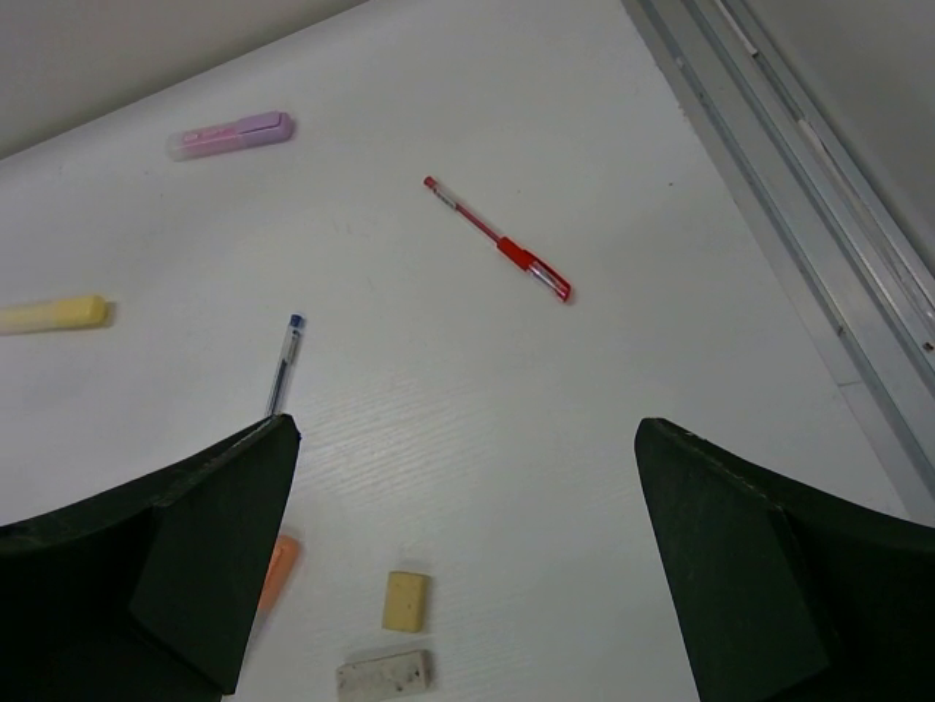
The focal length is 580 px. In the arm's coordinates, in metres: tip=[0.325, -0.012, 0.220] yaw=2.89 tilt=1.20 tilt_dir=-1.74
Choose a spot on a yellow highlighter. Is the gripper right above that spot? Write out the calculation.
Yellow highlighter: pixel (76, 313)
Spot straight below the gripper: (540, 501)
Offset right in the image ~ -0.363 m
Offset up in the image ~ 0.149 m
Image right, in the arm's axes = (cos(yaw), sin(yaw)) = (cos(2.89), sin(2.89)) = (-0.969, 0.249)
Image up, in the arm's axes = (-sin(yaw), cos(yaw)) = (-0.249, -0.969)
Move = offset right * image right + offset up * image up = -0.363 * (-0.969, 0.249) + 0.149 * (-0.249, -0.969) = (0.315, -0.235) m
Target = tip + move = (0.325, -0.012) + (0.315, -0.235) = (0.640, -0.247) m
Length of the move = sqrt(0.315**2 + (-0.235)**2) = 0.393 m
Lined up (within 0.02 m)? 0.393 >= 0.02, so no
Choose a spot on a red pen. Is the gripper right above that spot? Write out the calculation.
Red pen: pixel (528, 262)
Spot straight below the gripper: (540, 501)
Offset right in the image ~ -0.001 m
Offset up in the image ~ 0.159 m
Image right, in the arm's axes = (cos(yaw), sin(yaw)) = (cos(2.89), sin(2.89)) = (-0.969, 0.249)
Image up, in the arm's axes = (-sin(yaw), cos(yaw)) = (-0.249, -0.969)
Move = offset right * image right + offset up * image up = -0.001 * (-0.969, 0.249) + 0.159 * (-0.249, -0.969) = (-0.039, -0.154) m
Target = tip + move = (0.325, -0.012) + (-0.039, -0.154) = (0.286, -0.166) m
Length of the move = sqrt((-0.039)**2 + (-0.154)**2) = 0.159 m
Lined up (within 0.02 m)? 0.159 >= 0.02, so no
